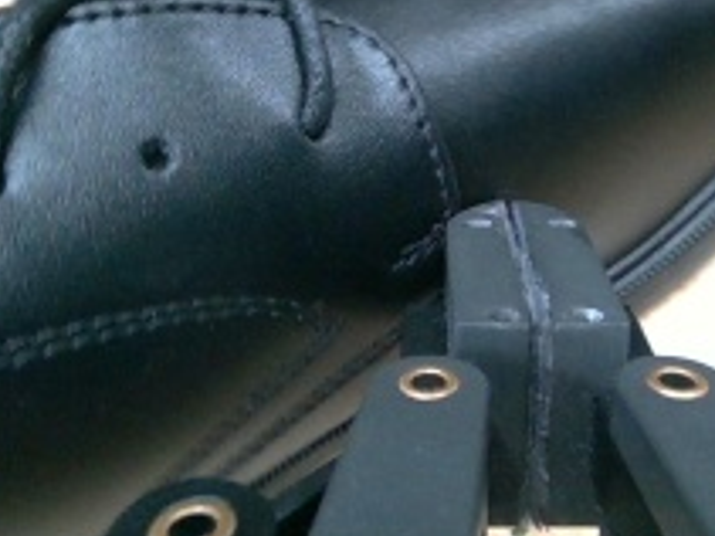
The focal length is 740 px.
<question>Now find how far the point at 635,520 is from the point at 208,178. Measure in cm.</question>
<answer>Approx. 6.7 centimetres.</answer>
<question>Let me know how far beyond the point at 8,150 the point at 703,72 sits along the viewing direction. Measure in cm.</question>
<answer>Approx. 2.7 centimetres.</answer>
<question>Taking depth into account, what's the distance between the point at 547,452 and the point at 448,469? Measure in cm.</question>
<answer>Approx. 2.4 centimetres.</answer>
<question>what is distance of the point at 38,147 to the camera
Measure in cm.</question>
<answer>Approx. 9.6 centimetres.</answer>
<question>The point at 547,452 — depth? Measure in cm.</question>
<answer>Approx. 8.1 centimetres.</answer>
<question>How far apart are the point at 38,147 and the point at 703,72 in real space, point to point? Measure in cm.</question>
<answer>Approx. 10.6 centimetres.</answer>
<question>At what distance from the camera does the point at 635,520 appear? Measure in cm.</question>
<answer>Approx. 7.0 centimetres.</answer>
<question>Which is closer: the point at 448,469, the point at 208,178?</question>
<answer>The point at 448,469.</answer>
